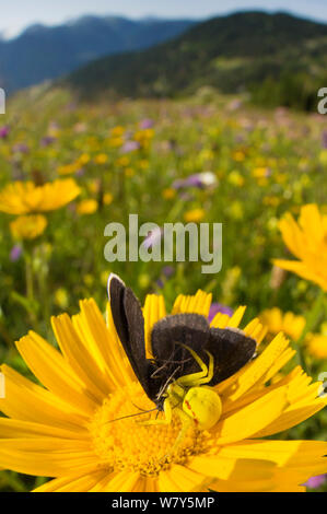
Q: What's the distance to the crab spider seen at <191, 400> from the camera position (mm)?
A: 79 mm
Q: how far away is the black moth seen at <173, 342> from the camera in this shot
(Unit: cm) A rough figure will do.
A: 9 cm
